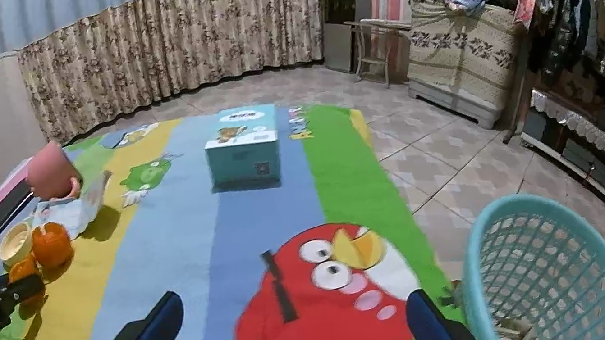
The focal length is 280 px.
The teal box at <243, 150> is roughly 2.8 inches across.
